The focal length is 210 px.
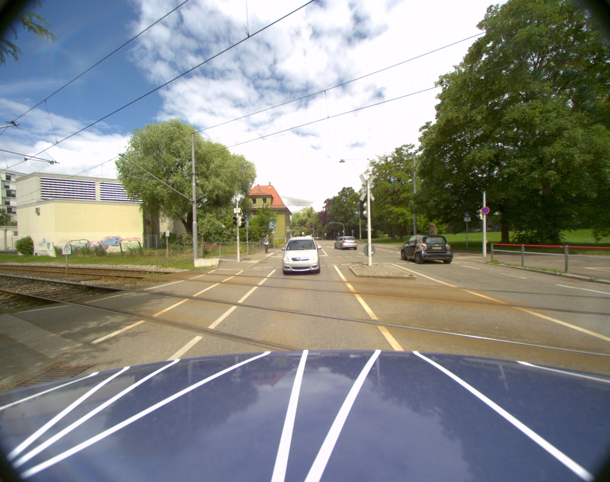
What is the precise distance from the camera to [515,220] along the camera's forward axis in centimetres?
1890

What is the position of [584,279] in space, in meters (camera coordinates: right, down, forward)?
(8.59, 1.12, 6.61)

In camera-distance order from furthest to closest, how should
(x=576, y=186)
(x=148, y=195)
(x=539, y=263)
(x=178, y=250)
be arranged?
(x=148, y=195)
(x=178, y=250)
(x=576, y=186)
(x=539, y=263)

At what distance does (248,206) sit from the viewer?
3567 cm

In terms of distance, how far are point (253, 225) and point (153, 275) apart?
53.7 ft

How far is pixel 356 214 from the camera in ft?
232

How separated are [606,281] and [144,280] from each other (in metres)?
16.8

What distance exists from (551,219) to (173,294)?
68.1 feet

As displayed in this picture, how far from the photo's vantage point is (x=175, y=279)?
983cm

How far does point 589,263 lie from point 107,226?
43.1 metres

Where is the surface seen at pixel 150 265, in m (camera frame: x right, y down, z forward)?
(-12.05, 1.74, 16.60)

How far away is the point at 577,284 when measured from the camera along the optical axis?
19.7 feet

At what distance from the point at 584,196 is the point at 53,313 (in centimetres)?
2466

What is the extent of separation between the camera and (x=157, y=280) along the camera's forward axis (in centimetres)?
958

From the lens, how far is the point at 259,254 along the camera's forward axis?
63.5ft

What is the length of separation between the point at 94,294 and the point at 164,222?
33.4 meters

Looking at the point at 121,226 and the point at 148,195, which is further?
the point at 121,226

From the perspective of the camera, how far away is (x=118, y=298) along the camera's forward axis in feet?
22.1

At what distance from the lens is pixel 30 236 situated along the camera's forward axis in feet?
97.2

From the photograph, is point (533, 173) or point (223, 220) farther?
point (223, 220)

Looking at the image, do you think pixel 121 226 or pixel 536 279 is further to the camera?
pixel 121 226

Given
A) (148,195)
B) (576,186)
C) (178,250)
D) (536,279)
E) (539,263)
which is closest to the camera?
(536,279)

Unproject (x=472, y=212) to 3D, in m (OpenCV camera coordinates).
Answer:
(13.17, -2.43, 16.95)
